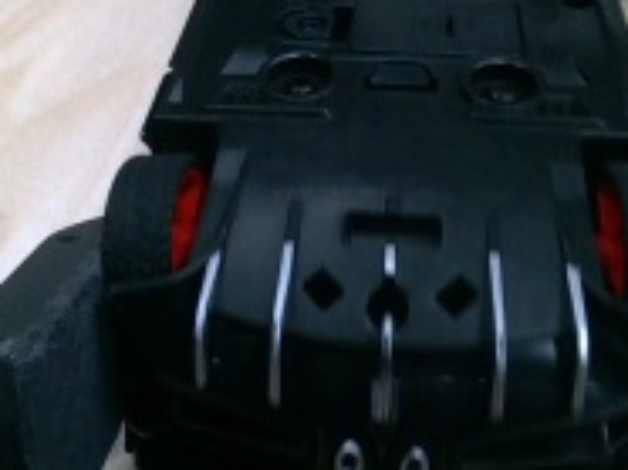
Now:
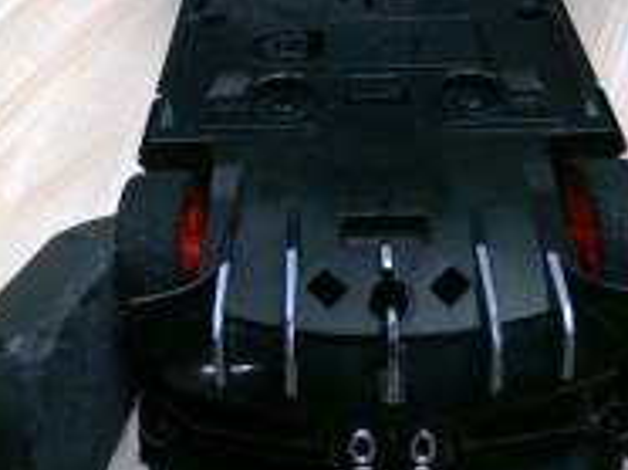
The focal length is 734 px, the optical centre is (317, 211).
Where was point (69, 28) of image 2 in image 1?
out of view
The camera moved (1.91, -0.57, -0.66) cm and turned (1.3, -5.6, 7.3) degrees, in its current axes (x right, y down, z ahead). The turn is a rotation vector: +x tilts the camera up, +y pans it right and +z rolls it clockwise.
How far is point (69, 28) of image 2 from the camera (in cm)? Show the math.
Match in image 1: out of view, so can't triangulate
Depth ≈ 18.4 cm
